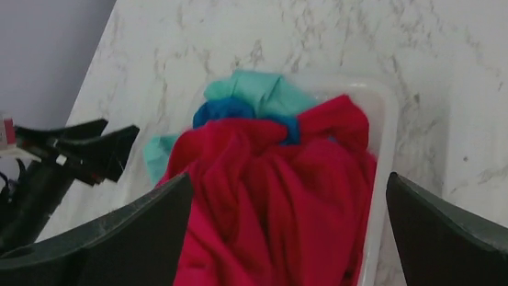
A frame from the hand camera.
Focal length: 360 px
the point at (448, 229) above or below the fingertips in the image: below
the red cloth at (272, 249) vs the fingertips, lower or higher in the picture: lower
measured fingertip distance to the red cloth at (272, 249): 15.9 centimeters
